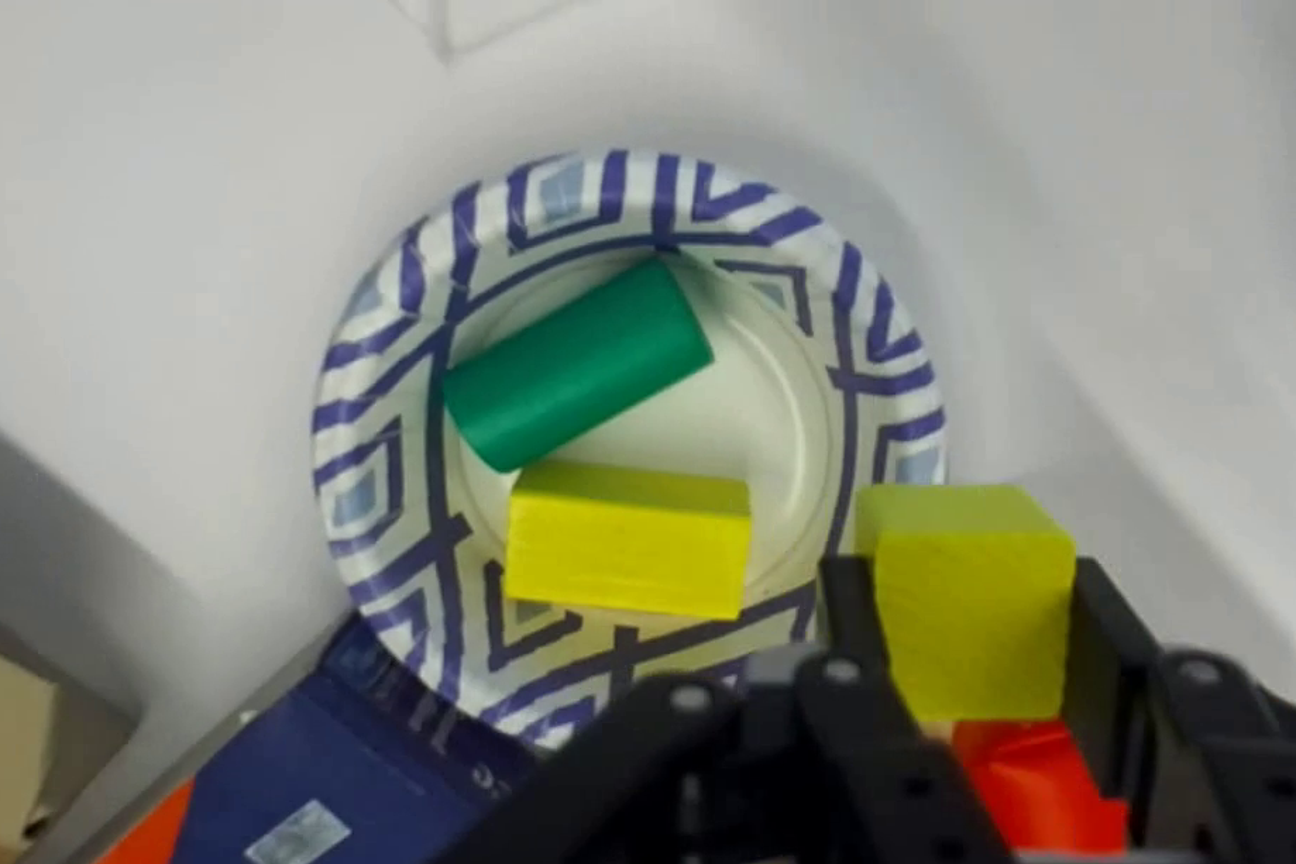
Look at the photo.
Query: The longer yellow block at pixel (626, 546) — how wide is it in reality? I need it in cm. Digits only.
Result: 3.8
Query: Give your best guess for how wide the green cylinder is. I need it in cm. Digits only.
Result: 2.9
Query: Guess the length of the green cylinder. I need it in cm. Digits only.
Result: 6.4
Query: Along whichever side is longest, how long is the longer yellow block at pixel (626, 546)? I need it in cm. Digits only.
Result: 6.2
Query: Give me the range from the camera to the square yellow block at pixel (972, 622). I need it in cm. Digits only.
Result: 15.7
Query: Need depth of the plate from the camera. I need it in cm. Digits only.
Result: 28.1
